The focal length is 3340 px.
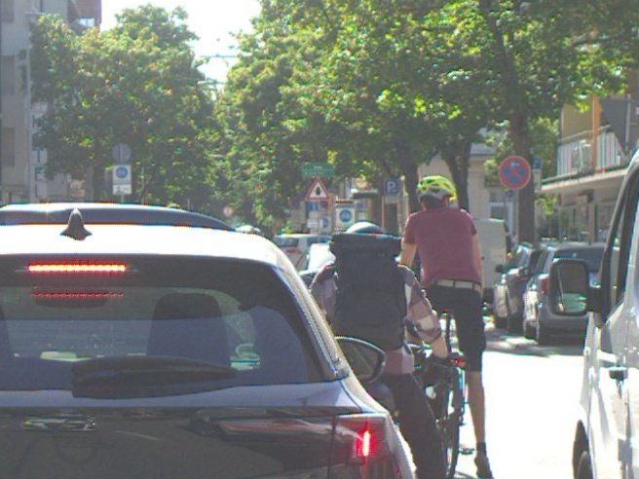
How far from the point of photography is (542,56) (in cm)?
6052

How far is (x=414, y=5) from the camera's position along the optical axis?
62307 millimetres

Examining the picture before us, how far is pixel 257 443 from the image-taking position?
8.14 meters

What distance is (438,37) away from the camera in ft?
203

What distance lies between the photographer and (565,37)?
2381 inches
